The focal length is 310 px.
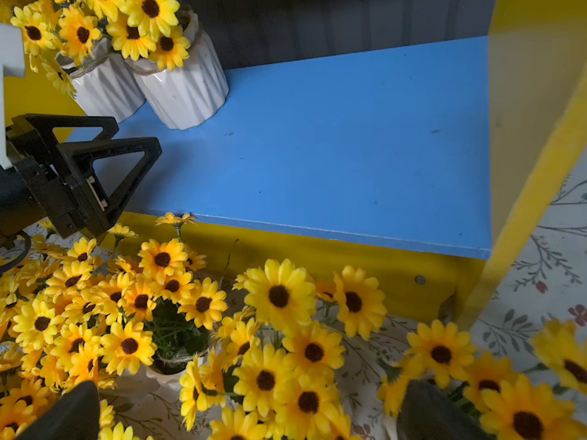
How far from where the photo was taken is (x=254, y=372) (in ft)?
0.614

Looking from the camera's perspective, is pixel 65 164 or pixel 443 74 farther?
pixel 443 74

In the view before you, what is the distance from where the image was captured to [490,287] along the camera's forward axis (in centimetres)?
23.1

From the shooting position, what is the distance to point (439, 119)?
0.853 feet

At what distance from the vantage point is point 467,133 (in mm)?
246

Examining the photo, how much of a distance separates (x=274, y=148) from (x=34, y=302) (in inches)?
9.44

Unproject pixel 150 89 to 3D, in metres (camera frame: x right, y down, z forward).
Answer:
(-0.149, -0.126, 0.308)

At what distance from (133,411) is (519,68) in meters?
0.432

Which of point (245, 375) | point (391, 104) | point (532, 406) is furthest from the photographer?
point (391, 104)

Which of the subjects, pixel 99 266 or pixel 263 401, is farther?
pixel 99 266

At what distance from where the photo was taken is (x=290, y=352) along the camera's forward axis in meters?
0.183

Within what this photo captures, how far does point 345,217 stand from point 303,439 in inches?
5.23

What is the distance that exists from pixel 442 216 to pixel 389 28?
0.396 meters

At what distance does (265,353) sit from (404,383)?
3.14 inches

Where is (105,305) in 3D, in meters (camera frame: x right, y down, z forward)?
(-0.124, 0.052, 0.190)

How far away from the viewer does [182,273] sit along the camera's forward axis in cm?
23.3

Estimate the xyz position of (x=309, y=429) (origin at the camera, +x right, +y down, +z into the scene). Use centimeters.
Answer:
(0.8, 10.5, 16.8)

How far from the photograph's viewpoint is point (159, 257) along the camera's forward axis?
23.4 cm

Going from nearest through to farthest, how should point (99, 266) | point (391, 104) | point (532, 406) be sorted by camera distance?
point (532, 406)
point (391, 104)
point (99, 266)

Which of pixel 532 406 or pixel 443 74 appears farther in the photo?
pixel 443 74

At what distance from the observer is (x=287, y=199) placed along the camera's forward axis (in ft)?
0.834

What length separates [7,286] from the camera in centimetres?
27.2

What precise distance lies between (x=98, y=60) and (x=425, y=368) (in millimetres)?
424
